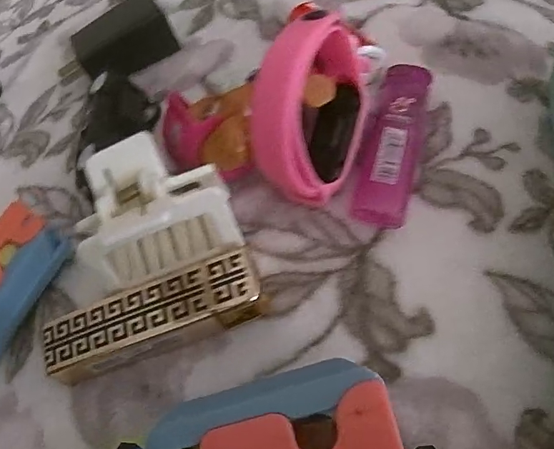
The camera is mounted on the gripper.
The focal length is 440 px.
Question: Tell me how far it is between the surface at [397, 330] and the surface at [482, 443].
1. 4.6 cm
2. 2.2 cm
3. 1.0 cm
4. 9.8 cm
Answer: 1

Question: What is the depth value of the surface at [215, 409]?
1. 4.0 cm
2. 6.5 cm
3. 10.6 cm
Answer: 3

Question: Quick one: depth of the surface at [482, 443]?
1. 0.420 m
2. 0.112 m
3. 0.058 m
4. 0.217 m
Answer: 2

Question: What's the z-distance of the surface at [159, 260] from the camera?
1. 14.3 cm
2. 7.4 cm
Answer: 1

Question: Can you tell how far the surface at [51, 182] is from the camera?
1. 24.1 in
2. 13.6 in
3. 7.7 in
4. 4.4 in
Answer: 3

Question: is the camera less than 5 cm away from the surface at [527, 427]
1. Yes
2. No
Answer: 2

